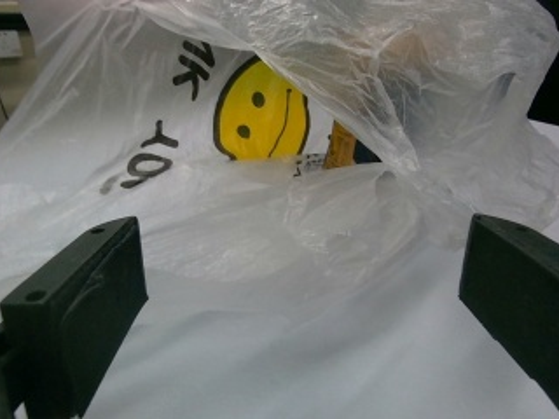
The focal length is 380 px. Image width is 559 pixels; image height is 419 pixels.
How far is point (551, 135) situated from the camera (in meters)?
0.513

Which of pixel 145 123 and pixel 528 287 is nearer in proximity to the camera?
pixel 528 287

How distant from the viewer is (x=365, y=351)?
19.7cm

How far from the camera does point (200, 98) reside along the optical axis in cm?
26.1

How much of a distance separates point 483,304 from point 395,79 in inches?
4.01

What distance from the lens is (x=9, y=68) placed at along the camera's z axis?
125.2cm

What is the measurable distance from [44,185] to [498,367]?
261 millimetres

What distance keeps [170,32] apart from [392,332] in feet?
0.712

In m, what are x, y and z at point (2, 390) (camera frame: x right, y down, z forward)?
(-0.038, 0.025, 0.050)

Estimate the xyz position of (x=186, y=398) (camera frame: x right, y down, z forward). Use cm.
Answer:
(-4.2, 8.5, 16.8)

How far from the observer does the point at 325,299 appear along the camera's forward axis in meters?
0.225

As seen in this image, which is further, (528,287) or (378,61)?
(378,61)

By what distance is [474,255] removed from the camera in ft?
0.307

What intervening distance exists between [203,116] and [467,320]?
21.3cm

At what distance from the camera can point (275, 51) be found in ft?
0.529

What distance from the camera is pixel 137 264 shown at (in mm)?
92

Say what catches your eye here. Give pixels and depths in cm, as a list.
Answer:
- bag (287, 131): 31.4 cm
